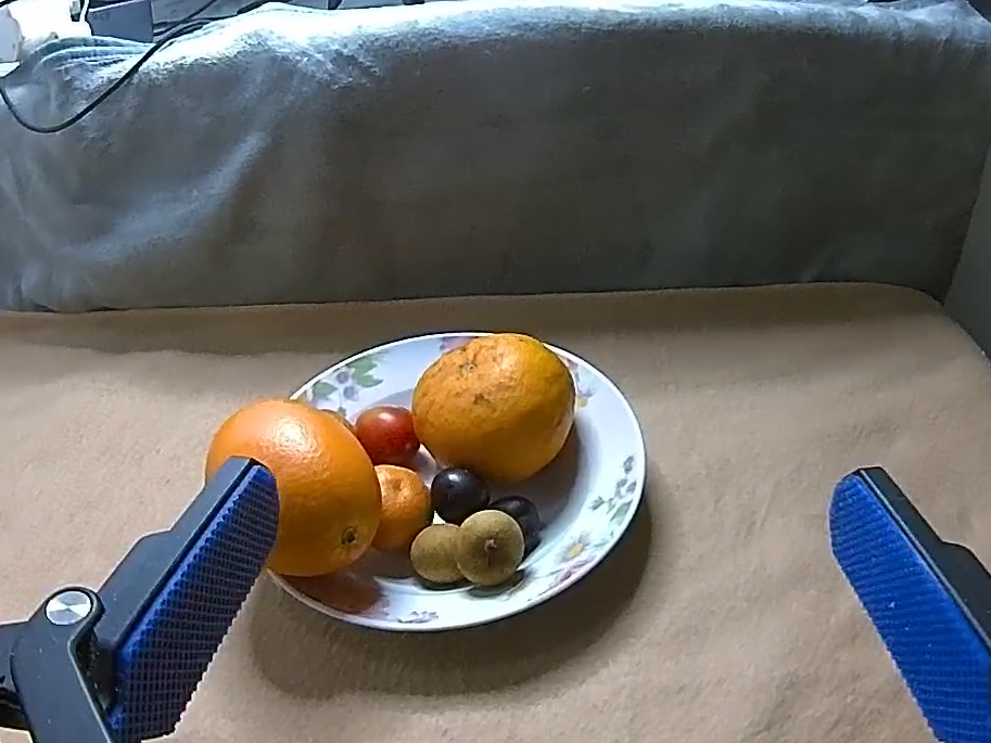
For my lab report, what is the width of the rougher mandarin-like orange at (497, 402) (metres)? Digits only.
0.073
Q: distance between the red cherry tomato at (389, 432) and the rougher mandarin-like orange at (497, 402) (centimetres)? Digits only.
6.8
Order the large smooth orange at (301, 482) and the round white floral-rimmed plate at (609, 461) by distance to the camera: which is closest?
large smooth orange
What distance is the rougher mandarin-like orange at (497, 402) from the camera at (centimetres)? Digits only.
27.4
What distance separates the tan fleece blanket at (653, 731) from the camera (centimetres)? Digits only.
19.2
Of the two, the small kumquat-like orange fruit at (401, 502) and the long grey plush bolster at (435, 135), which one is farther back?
long grey plush bolster
